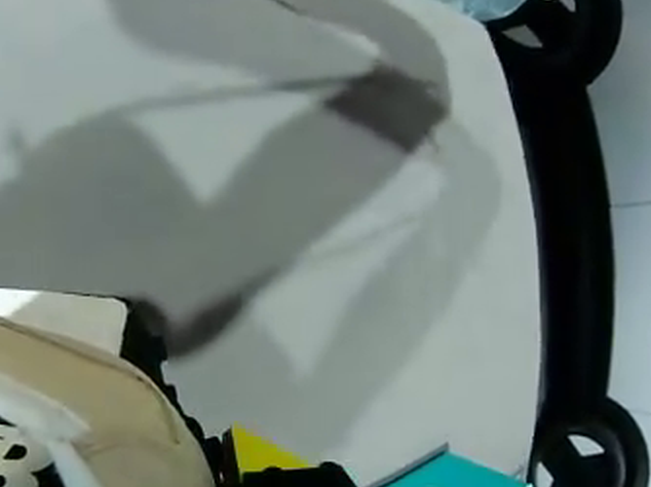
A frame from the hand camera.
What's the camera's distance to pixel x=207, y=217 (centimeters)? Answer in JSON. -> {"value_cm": 32.4}
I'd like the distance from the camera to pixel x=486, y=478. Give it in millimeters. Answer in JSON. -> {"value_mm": 402}
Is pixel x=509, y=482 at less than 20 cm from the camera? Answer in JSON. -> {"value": false}
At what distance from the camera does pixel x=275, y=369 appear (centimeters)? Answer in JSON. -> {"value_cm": 34.9}
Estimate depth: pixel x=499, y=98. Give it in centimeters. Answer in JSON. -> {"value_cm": 61.8}
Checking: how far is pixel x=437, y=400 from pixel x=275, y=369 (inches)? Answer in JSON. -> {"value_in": 9.4}
